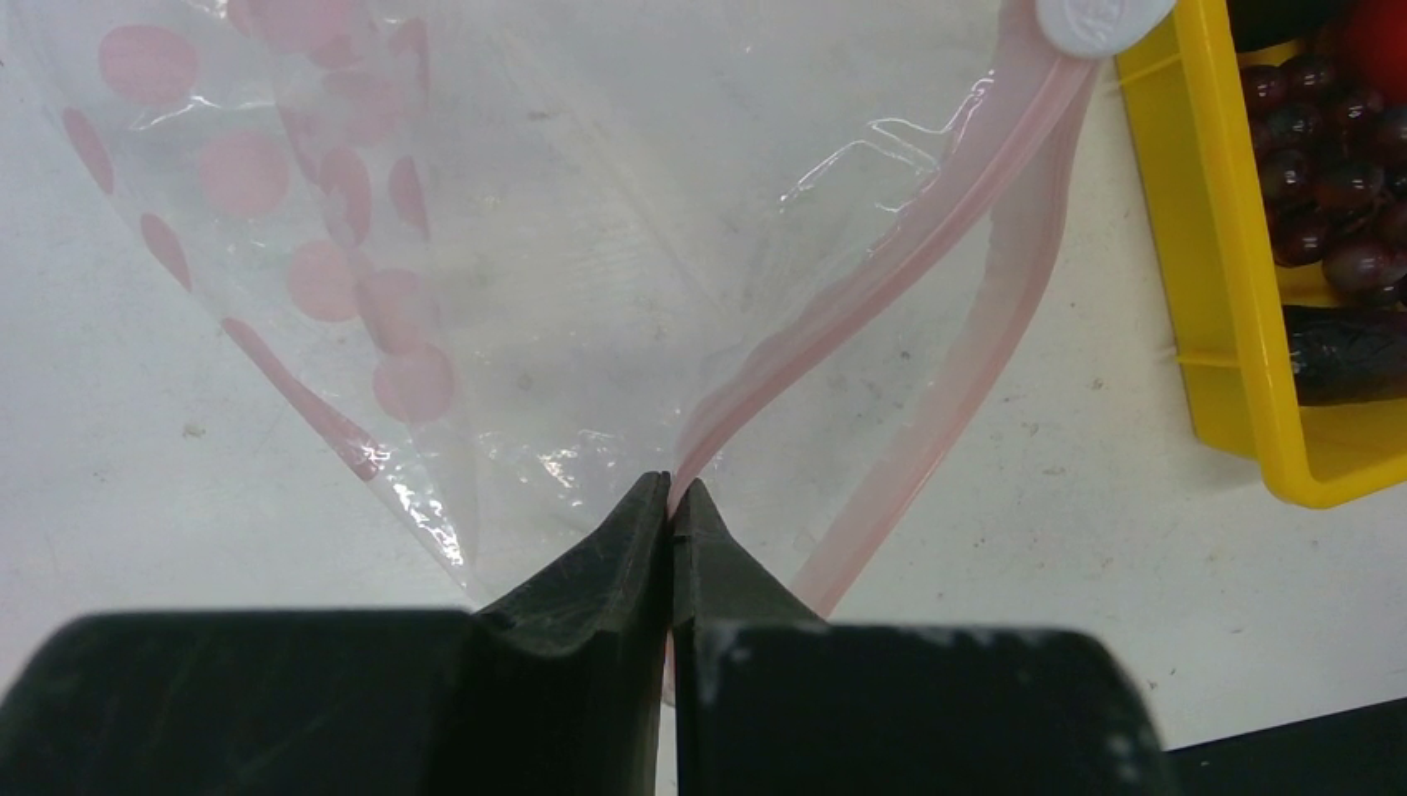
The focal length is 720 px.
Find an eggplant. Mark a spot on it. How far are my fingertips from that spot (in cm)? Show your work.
Where the fingertips would meet: pixel (674, 488), depth: about 14.9 cm
Eggplant: pixel (1346, 339), depth: about 29.5 cm
Forward = object depth - fingertip depth = 29.5 - 14.9 = 14.6 cm
Right of the fingertips: about 27.4 cm
Down from the fingertips: about -4.5 cm
Total distance = sqrt(forward^2 + right^2 + down^2) = sqrt(14.6^2 + 27.4^2 + (-4.5)^2) = 31.4 cm
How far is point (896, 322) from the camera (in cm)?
31.7
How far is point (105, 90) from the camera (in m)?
0.275
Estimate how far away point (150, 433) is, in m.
0.293
